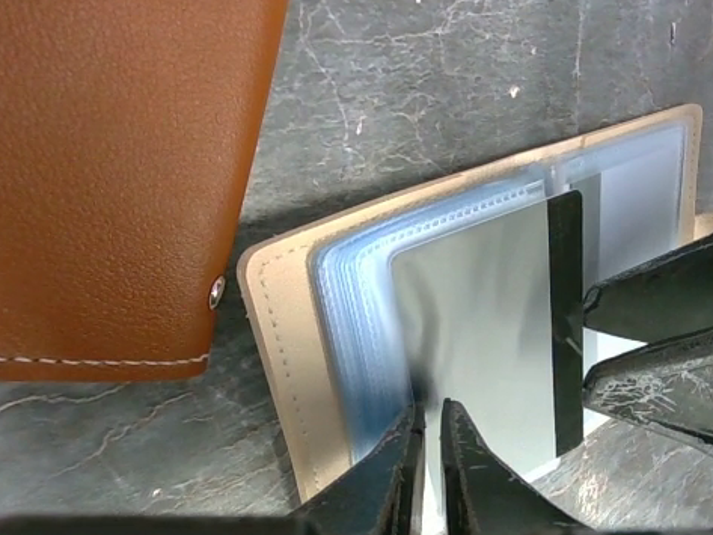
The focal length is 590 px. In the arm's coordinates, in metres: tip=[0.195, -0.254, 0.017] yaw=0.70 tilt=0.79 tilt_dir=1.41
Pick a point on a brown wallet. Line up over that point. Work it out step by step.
Brown wallet: at (104, 98)
Going straight down, the gripper lands at: (428, 419)
Offset right in the image ≈ -0.061 m
Offset up in the image ≈ 0.075 m
Image right, in the arm's axes = (cos(yaw), sin(yaw)) = (cos(0.70), sin(0.70)) = (0.765, 0.644)
Image up, in the arm's axes = (-sin(yaw), cos(yaw)) = (-0.644, 0.765)
Move = offset right * image right + offset up * image up = -0.061 * (0.765, 0.644) + 0.075 * (-0.644, 0.765) = (-0.095, 0.018) m
Target = tip + move = (0.195, -0.254) + (-0.095, 0.018) = (0.100, -0.236) m
Length of the move = sqrt((-0.095)^2 + 0.018^2) = 0.097 m
Lined up before moving (within 0.02 m)? 0.097 >= 0.02, so no
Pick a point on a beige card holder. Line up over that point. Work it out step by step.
Beige card holder: at (275, 265)
Going straight down, the gripper lands at: (428, 419)
Offset right in the image ≈ -0.034 m
Offset up in the image ≈ 0.045 m
Image right, in the arm's axes = (cos(yaw), sin(yaw)) = (cos(0.70), sin(0.70)) = (0.765, 0.644)
Image up, in the arm's axes = (-sin(yaw), cos(yaw)) = (-0.644, 0.765)
Move = offset right * image right + offset up * image up = -0.034 * (0.765, 0.644) + 0.045 * (-0.644, 0.765) = (-0.055, 0.013) m
Target = tip + move = (0.195, -0.254) + (-0.055, 0.013) = (0.140, -0.241) m
Length of the move = sqrt((-0.055)^2 + 0.013^2) = 0.057 m
Lined up before moving (within 0.02 m)? 0.057 >= 0.02, so no
